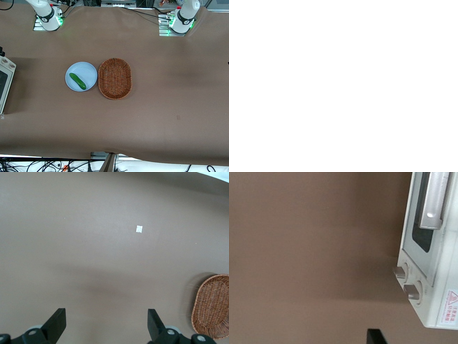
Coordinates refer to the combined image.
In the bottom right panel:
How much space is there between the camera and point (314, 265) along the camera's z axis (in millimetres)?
578

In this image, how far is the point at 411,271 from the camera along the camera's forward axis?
47.6 cm

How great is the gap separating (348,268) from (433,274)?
23.1cm

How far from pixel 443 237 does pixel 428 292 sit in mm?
86

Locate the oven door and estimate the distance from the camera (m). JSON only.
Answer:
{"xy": [436, 172], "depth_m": 0.342}

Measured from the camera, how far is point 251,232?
53.9 cm

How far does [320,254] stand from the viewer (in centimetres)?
57.0

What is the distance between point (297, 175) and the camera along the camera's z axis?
507mm

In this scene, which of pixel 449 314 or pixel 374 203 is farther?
pixel 374 203

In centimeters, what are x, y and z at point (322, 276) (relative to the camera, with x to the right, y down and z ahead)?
(-4.7, 4.0, 58.9)

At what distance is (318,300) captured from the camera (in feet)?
1.999

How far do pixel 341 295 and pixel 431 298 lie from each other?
253 mm

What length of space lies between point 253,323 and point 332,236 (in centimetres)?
27.6

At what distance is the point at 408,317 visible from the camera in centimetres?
64.3

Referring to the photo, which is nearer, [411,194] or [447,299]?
[447,299]

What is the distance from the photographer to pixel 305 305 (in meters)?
0.612

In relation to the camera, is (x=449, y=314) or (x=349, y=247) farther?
(x=349, y=247)

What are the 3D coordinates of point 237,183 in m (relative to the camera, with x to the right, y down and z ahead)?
(-0.209, -0.147, 0.501)
